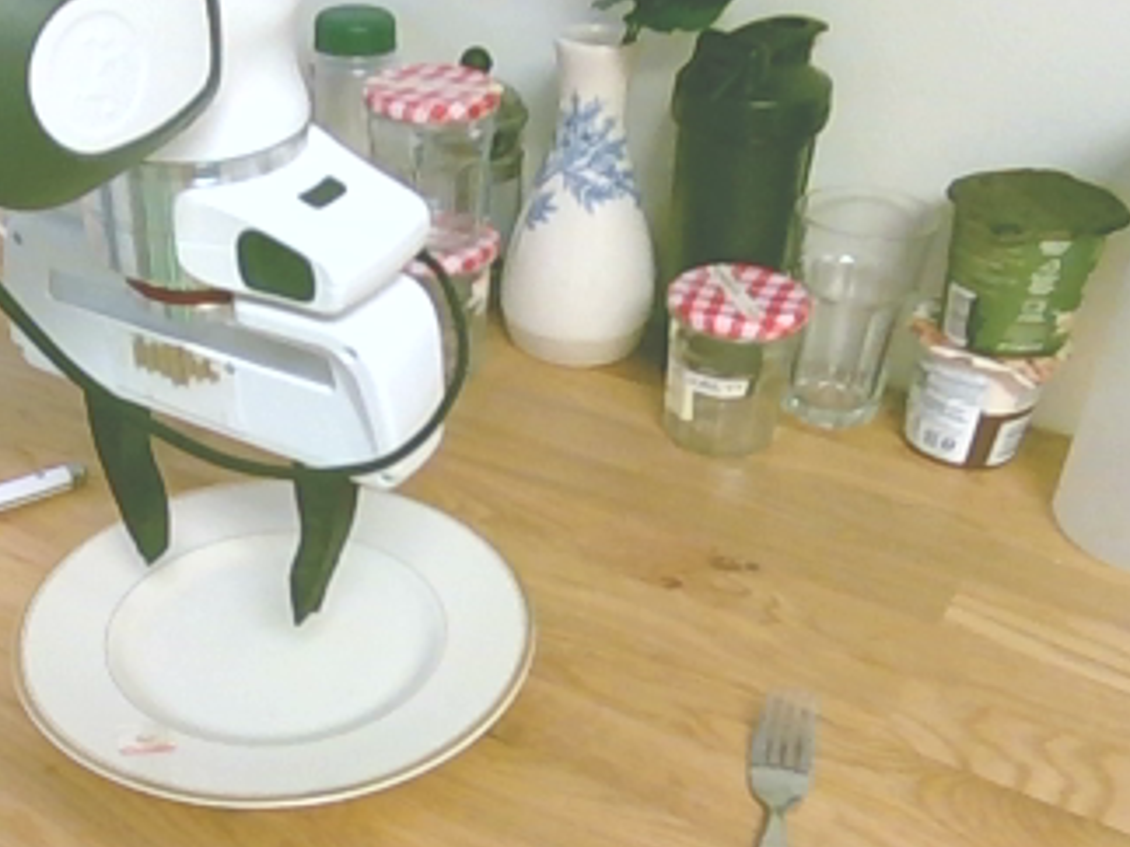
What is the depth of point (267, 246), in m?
0.467
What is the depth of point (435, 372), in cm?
51.1
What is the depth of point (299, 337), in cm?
50.4
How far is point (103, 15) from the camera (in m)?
0.371
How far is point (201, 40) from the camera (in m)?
0.402
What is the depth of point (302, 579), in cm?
59.2
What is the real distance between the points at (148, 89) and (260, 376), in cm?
14.5
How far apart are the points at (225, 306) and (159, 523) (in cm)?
15.3
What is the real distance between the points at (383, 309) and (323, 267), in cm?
3.4
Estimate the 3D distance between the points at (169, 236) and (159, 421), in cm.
14.3
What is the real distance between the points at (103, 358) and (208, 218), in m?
0.117
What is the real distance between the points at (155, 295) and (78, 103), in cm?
13.5
